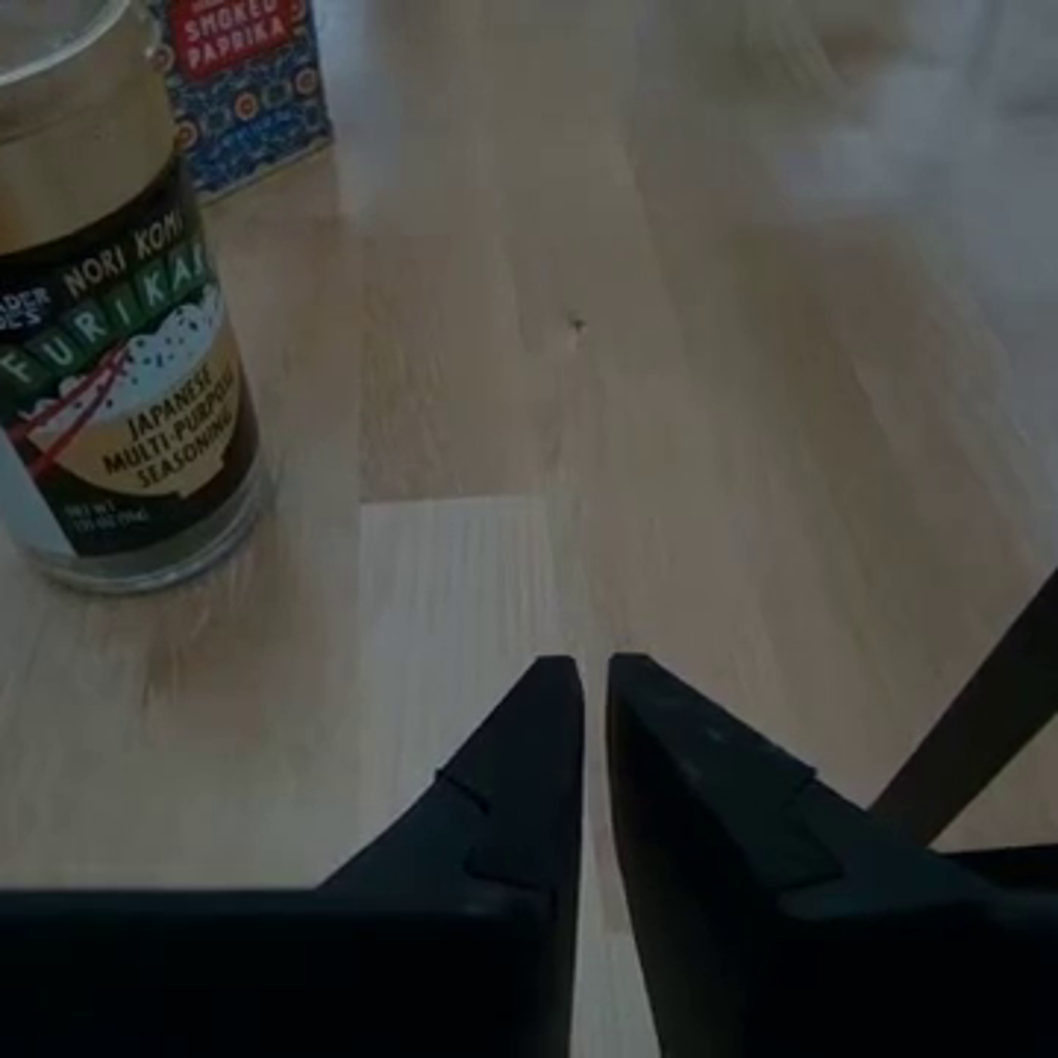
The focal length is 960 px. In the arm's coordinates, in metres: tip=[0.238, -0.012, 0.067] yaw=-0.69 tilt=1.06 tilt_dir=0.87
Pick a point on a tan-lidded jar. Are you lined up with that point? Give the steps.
Tan-lidded jar: pixel (24, 280)
Where the gripper would land if it went straight down: (551, 928)
Offset right in the image ≈ -0.087 m
Offset up in the image ≈ 0.072 m
Image right, in the arm's axes = (cos(yaw), sin(yaw)) = (cos(-0.69), sin(-0.69)) = (0.771, -0.637)
Image up, in the arm's axes = (-sin(yaw), cos(yaw)) = (0.637, 0.771)
Move = offset right × image right + offset up × image up = -0.087 × (0.771, -0.637) + 0.072 × (0.637, 0.771) = (-0.021, 0.111) m
Goal = tip + move = (0.238, -0.012) + (-0.021, 0.111) = (0.217, 0.099) m
Length of the move = √((-0.021)² + 0.111²) = 0.113 m
Lined up (within 0.02 m)? 0.113 ≥ 0.02, so no
